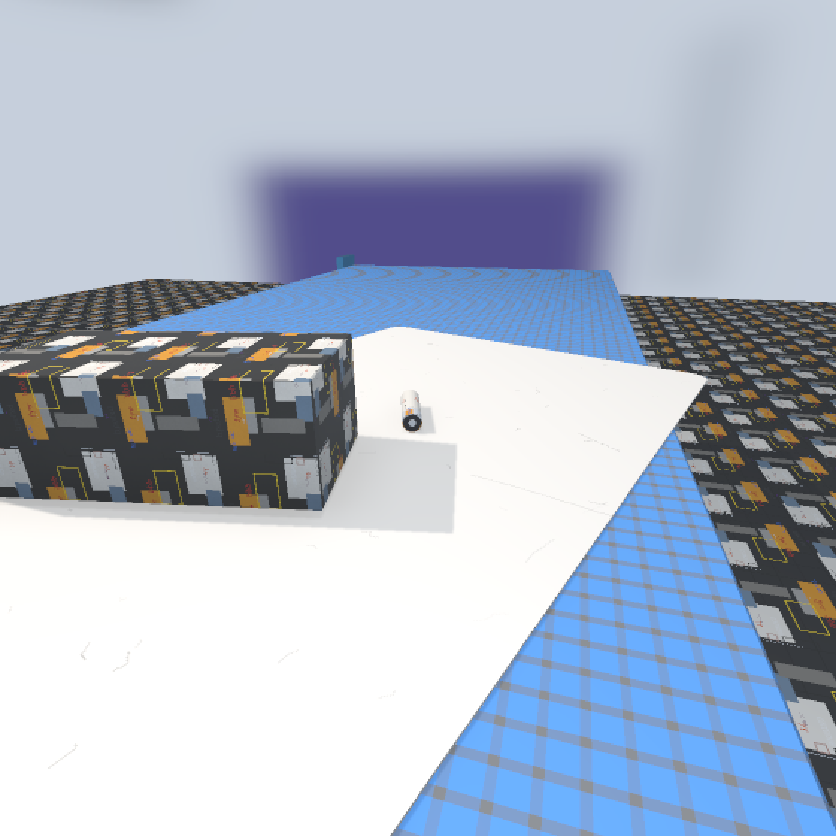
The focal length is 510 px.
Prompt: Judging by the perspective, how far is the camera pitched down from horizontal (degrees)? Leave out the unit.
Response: 23

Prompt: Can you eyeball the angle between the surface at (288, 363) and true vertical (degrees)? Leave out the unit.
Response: 90

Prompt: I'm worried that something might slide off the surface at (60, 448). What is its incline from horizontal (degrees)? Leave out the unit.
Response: 90

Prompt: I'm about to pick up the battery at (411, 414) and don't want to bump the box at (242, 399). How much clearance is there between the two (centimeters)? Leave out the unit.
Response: 3.1

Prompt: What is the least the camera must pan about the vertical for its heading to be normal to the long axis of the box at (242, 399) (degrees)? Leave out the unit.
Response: 5

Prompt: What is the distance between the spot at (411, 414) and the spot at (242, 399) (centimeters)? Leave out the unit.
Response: 13.3

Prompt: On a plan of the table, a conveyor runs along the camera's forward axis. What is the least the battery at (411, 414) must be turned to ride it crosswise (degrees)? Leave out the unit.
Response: 87

